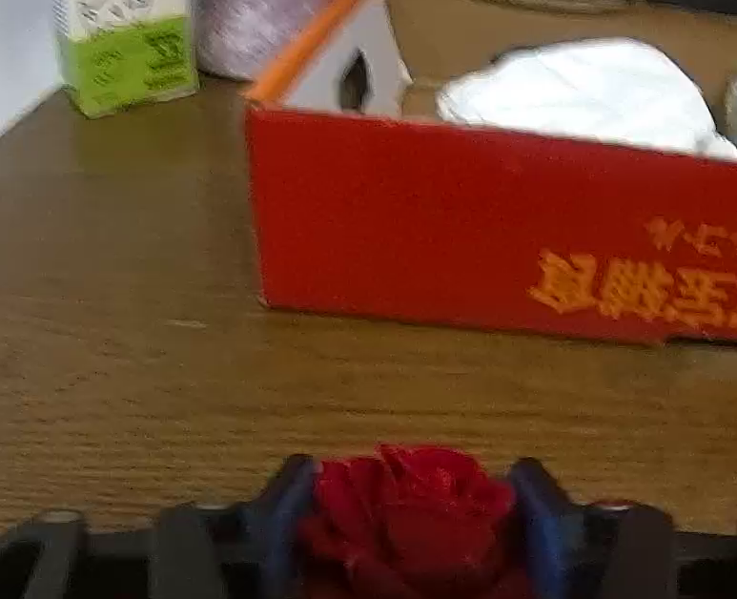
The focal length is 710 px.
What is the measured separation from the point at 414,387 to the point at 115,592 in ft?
0.403

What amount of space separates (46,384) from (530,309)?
15.3 cm

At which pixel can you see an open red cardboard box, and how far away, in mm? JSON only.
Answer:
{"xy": [611, 255], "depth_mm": 198}

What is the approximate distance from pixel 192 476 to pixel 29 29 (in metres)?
0.500

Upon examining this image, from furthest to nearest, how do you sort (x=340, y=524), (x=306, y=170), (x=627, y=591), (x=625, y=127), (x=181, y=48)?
(x=181, y=48)
(x=625, y=127)
(x=306, y=170)
(x=340, y=524)
(x=627, y=591)

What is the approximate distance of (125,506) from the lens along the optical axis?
0.169 metres

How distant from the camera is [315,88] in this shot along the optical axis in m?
0.244

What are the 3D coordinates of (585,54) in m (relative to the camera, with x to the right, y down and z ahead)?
(0.085, -0.097, 0.261)

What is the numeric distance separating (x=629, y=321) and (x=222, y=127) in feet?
0.796

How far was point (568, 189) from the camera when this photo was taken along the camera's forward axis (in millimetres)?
187

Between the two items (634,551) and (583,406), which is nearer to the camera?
(634,551)

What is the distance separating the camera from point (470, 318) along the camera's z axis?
0.221 meters

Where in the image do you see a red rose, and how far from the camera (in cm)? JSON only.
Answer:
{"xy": [411, 550], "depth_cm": 12.1}

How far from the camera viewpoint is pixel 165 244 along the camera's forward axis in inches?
10.62

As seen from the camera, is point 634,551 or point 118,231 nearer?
point 634,551

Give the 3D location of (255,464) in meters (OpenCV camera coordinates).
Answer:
(-0.030, 0.043, 0.182)

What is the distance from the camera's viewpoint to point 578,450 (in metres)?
0.184

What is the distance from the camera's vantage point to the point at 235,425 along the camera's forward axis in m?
0.193

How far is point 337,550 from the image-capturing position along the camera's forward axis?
12.3cm
